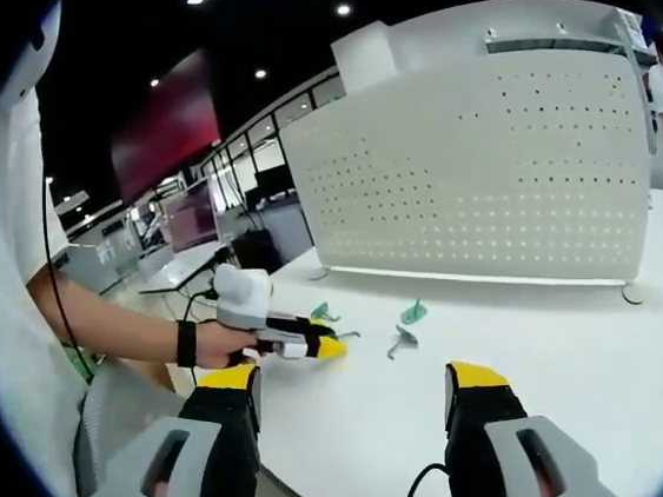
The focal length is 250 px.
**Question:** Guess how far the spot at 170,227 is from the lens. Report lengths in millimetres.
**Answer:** ~892 millimetres.

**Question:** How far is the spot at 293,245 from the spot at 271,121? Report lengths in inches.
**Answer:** ~125.0 inches.

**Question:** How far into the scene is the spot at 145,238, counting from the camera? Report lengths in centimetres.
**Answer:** ~399.4 centimetres.

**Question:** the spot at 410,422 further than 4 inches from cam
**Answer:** Yep.

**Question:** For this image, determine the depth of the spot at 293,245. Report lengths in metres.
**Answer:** ~2.572 metres.

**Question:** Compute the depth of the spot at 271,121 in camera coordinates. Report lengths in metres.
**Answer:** ~4.390 metres.

